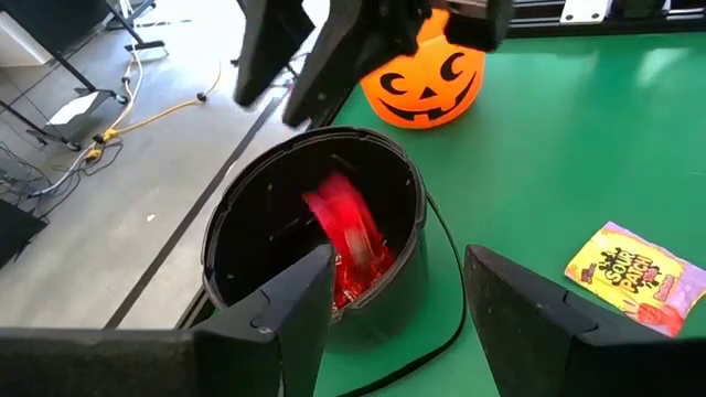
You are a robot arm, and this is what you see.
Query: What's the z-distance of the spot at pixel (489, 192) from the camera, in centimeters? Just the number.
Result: 38
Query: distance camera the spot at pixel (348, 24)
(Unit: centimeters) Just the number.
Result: 16
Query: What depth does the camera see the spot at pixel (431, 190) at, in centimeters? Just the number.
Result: 41
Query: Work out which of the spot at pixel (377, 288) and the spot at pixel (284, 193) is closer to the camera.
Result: spot at pixel (377, 288)
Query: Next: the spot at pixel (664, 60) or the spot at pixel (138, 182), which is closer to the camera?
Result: spot at pixel (664, 60)
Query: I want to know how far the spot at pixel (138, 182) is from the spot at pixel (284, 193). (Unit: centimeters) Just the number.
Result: 231
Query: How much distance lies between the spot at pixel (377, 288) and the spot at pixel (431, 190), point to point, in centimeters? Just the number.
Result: 22
